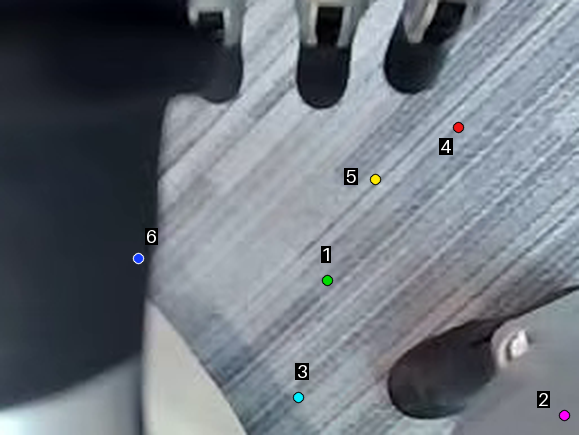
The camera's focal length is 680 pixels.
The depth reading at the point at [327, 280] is 25.6 in.
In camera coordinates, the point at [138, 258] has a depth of 2.8 in.
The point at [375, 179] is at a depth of 26.0 in.
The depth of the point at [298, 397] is 24.9 in.
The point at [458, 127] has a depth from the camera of 25.5 in.
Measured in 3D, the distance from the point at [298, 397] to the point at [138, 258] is 23.0 in.
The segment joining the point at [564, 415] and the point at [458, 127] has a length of 19.0 in.
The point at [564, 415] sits 7.5 in from the camera.
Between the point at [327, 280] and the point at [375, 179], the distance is 4.2 in.
